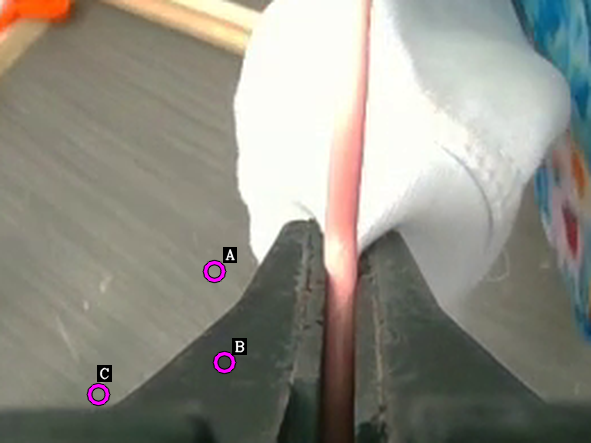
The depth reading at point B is 0.09 m.
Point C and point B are 0.52 m apart.
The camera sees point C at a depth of 0.60 m.
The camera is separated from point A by 0.62 m.
